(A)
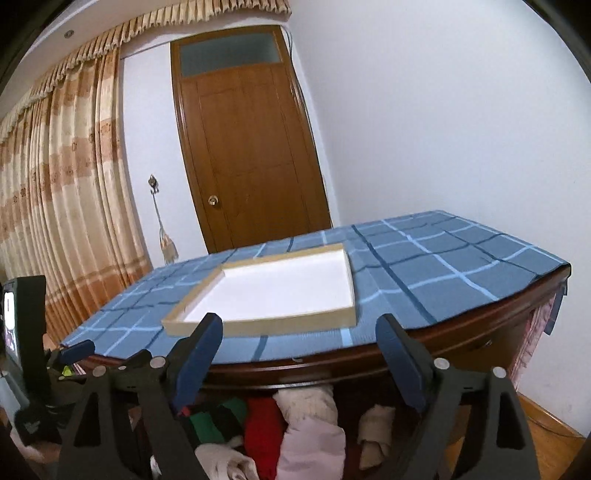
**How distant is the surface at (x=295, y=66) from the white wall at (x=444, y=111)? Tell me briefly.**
~1.364 meters

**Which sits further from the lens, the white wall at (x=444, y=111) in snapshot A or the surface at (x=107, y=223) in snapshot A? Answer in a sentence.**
It would be the surface at (x=107, y=223) in snapshot A.

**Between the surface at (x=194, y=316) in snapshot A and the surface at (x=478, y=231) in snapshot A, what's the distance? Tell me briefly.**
roughly 0.667 meters

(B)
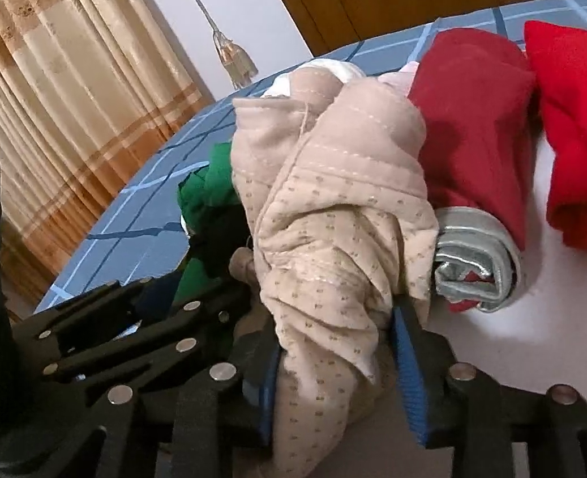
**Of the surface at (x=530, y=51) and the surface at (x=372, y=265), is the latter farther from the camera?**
no

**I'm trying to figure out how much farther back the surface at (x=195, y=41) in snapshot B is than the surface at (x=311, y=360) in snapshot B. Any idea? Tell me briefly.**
Roughly 1.038 meters farther from the camera.

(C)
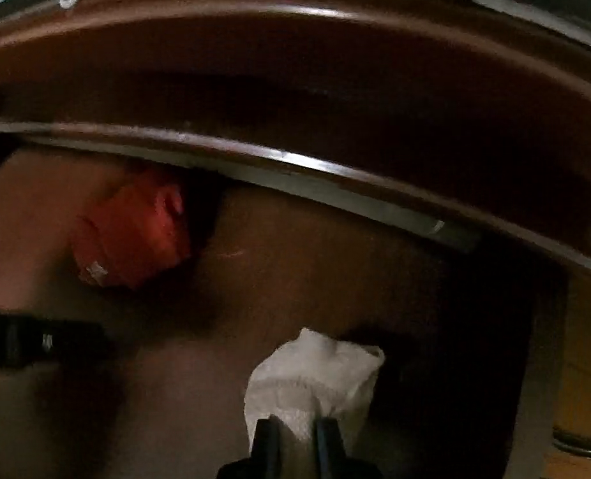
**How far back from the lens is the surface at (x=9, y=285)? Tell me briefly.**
Looks like 0.213 meters.

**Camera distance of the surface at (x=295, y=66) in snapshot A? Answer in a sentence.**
I'd estimate 1.304 meters.

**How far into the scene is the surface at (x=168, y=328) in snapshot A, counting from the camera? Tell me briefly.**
About 0.317 meters.

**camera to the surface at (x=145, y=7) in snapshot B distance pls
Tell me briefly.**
About 0.979 meters.

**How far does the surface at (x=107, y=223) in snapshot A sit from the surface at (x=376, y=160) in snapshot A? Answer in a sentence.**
The distance is about 1.602 meters.

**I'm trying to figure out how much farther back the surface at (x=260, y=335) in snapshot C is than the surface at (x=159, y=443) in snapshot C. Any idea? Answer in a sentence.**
The surface at (x=260, y=335) in snapshot C is 0.030 meters farther back.

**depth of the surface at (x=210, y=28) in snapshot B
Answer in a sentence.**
That's 1.083 meters.

